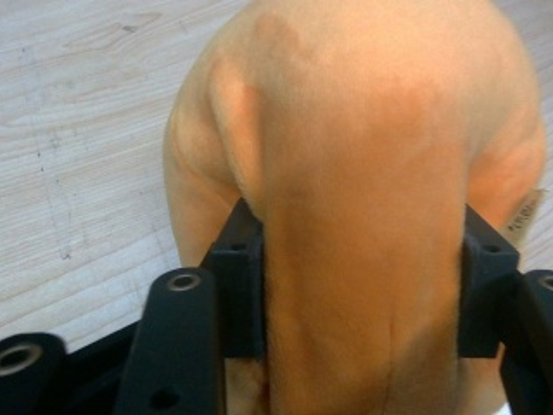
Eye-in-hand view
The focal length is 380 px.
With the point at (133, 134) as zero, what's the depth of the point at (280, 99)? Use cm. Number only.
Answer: -12.6
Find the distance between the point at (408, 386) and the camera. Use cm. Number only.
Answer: 7.7
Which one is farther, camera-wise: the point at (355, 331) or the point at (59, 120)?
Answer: point at (59, 120)
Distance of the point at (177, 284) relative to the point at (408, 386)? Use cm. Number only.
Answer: 5.2
